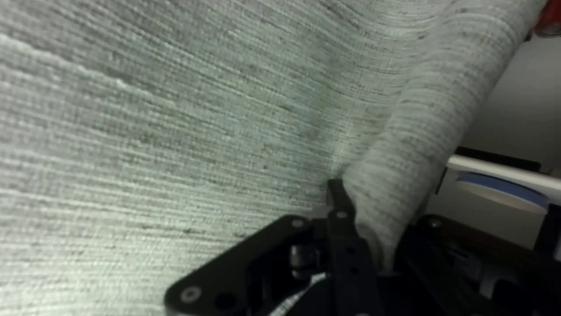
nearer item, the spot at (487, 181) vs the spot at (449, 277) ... spot at (449, 277)
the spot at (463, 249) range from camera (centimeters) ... 11
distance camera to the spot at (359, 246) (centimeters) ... 10
